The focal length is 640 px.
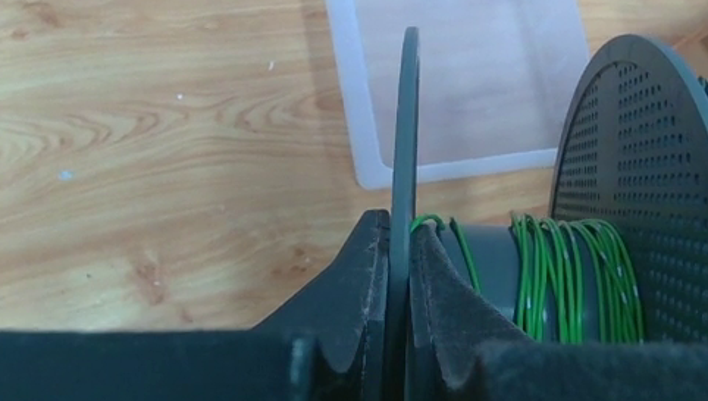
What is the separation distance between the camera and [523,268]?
165mm

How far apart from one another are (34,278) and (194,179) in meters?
0.105

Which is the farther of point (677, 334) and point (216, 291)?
point (216, 291)

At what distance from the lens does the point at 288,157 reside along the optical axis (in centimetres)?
42.8

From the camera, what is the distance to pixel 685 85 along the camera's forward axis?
13.4 centimetres

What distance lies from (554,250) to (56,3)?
37.1cm

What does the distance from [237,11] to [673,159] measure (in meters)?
0.358

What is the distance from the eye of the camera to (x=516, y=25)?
491 millimetres

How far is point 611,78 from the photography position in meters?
0.174

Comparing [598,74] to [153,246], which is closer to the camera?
[598,74]

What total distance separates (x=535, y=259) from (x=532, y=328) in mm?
19

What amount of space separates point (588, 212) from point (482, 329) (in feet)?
0.402

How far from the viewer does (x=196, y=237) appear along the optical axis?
15.92 inches

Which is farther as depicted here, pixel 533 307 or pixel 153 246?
pixel 153 246

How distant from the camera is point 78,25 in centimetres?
41.2

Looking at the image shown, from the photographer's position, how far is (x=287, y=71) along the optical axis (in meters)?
0.439

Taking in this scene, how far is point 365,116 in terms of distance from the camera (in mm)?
403

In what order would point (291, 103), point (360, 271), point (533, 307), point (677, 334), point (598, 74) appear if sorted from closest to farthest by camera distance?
point (360, 271) → point (677, 334) → point (533, 307) → point (598, 74) → point (291, 103)

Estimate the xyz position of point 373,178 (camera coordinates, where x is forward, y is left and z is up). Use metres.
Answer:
(0.429, -0.014, 0.015)

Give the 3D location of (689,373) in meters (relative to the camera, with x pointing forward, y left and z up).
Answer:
(0.033, -0.018, -0.009)

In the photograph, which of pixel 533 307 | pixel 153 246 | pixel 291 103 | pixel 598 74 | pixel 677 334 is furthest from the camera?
pixel 291 103

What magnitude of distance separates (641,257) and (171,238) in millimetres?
306

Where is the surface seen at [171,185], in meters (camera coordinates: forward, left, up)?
(0.407, 0.114, 0.010)
